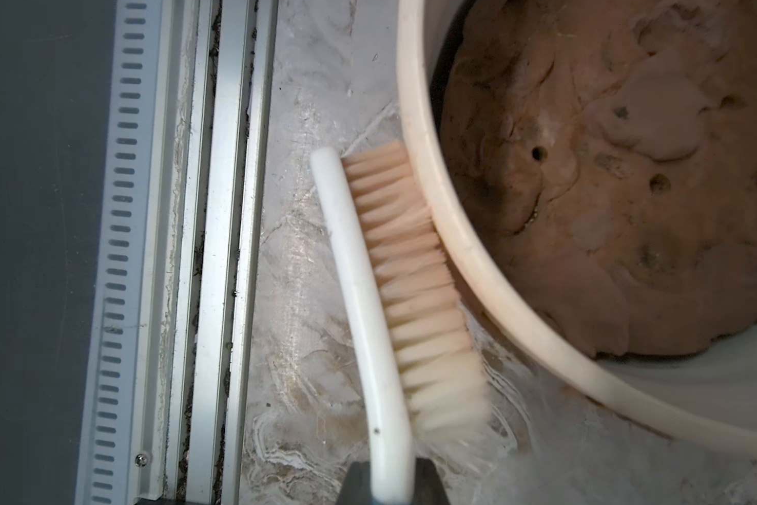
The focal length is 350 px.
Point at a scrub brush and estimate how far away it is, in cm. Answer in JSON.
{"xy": [419, 362], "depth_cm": 8.6}
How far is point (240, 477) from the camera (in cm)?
27.3
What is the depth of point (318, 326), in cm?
26.7
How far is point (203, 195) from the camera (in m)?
0.278
